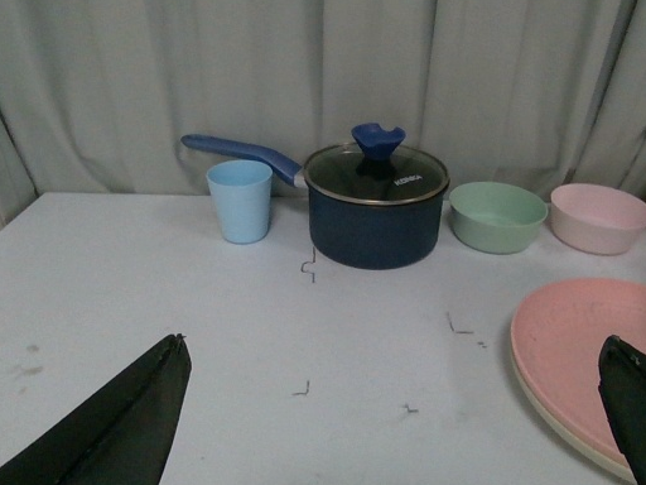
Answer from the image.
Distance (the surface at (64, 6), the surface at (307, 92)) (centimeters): 28.6
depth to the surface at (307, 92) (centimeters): 61.3
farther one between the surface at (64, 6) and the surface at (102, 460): surface at (64, 6)
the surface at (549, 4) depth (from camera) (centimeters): 54.7
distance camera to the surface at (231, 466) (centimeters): 36.7
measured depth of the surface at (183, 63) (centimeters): 59.7
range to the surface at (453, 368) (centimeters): 44.5
